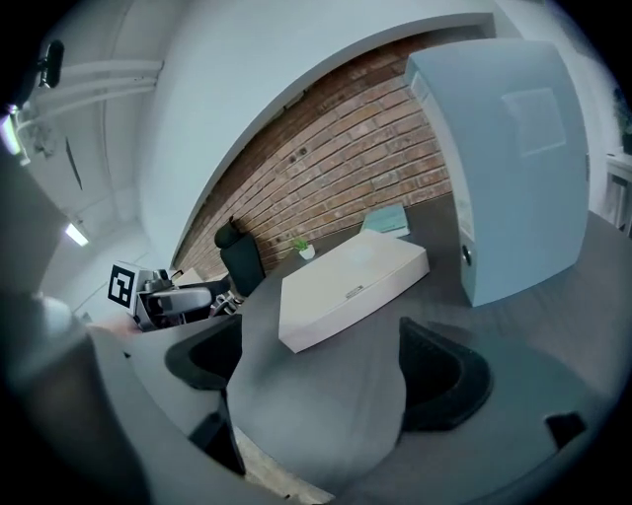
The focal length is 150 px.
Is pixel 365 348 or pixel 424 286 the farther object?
pixel 424 286

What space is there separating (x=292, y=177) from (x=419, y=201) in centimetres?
62.1

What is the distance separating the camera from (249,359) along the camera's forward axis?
289 millimetres

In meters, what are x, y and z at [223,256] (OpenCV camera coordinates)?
(-0.777, 0.078, 1.122)

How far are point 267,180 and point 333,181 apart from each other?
392 mm

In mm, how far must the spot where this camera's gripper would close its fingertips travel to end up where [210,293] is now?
139

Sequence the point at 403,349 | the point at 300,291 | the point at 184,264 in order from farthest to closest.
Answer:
the point at 184,264 → the point at 300,291 → the point at 403,349

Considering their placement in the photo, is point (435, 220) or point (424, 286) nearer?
point (424, 286)

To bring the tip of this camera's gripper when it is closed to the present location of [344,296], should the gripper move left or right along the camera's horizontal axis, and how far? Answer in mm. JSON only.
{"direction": "right", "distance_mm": 55}

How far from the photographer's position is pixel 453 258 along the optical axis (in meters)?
0.251

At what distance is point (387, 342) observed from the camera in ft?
0.641

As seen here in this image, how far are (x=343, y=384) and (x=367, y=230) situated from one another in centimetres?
40.0

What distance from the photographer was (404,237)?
16.61 inches

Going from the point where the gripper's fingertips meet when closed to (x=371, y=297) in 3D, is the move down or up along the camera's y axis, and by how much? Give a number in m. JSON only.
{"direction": "down", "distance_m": 0.035}

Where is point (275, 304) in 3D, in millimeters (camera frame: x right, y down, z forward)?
(-140, 187, 466)

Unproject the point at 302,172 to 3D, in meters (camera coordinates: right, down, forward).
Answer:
(-0.074, -0.379, 0.700)

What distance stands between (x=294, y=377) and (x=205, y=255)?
1961 mm

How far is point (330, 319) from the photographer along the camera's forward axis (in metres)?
0.246

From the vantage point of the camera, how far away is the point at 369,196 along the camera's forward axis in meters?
0.646

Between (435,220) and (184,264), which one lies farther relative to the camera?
(184,264)

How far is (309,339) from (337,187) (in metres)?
0.636

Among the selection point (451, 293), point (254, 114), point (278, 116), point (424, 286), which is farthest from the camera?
point (278, 116)

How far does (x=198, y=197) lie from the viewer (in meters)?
0.906

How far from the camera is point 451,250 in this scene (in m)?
0.273

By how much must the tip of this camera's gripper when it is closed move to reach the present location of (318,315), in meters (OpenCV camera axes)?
(0.009, 0.065, 0.141)

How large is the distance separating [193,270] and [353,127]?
1.764 metres

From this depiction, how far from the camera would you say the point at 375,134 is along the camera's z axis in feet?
1.651
